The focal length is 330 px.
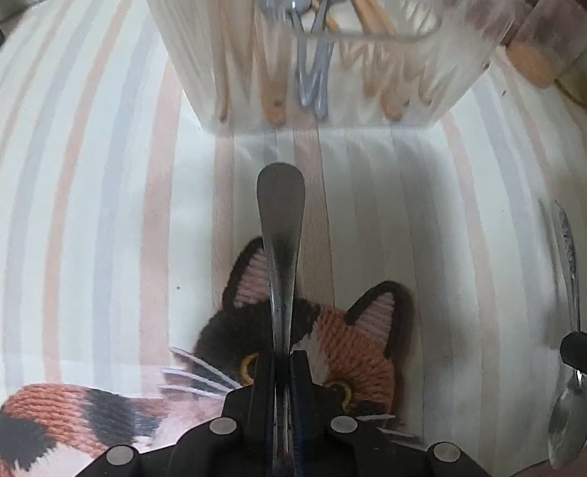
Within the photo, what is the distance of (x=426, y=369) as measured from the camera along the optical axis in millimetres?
150

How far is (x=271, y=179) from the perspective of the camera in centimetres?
13.6

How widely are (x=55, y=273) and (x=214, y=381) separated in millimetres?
108

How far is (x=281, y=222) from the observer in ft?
0.433

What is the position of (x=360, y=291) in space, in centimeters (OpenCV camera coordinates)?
(3.3, 2.5, 15.9)

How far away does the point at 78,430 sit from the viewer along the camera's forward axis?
5.02 inches

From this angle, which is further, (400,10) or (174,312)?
(174,312)

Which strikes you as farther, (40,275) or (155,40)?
(155,40)

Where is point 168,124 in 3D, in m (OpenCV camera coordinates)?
(-0.072, -0.068, 0.178)

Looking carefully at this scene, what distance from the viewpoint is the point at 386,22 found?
10.4 cm

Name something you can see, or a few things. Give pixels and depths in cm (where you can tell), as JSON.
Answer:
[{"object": "steel spoon", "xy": [279, 225], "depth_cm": 13.2}, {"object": "clear ribbed utensil box", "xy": [320, 30]}]

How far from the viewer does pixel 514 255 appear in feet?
0.559

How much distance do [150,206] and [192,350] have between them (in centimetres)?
7.7

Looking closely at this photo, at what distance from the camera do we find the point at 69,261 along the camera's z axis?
6.01 inches

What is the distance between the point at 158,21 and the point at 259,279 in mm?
120

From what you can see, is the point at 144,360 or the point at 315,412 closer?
the point at 315,412

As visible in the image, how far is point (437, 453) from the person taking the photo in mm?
59

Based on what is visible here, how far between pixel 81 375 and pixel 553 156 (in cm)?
34.7
